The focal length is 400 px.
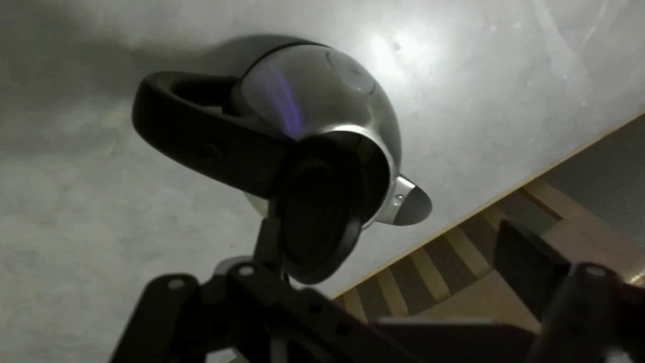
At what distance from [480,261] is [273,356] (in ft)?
1.723

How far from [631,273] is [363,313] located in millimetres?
326

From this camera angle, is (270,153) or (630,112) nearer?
(270,153)

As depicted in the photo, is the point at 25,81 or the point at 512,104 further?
the point at 512,104

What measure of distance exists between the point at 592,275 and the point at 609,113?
19.86 inches

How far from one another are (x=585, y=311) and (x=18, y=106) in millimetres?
516

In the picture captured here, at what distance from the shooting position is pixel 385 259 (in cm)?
56.2

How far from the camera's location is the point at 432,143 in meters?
0.497

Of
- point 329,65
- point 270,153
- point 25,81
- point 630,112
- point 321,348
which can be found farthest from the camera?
point 630,112

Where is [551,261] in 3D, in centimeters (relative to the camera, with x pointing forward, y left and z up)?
(12.7, -7.3, -2.5)

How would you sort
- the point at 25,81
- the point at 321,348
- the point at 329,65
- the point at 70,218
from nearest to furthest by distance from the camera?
the point at 321,348 < the point at 329,65 < the point at 25,81 < the point at 70,218

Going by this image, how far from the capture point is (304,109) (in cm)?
26.3

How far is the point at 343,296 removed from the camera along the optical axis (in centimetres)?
60.0

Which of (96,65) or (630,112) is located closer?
(96,65)

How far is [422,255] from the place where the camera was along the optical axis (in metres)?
0.602

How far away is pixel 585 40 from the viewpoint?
1.531ft

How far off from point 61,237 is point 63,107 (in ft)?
0.545

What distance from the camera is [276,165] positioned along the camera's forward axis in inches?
9.34

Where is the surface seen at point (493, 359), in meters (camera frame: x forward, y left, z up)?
(0.084, -0.036, -0.038)

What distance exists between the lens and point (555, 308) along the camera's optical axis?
0.092m

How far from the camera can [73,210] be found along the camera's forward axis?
0.473 m

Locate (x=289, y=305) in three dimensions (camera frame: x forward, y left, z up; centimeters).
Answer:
(9.2, 0.8, -2.9)

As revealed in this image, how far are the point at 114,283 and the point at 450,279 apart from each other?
462mm
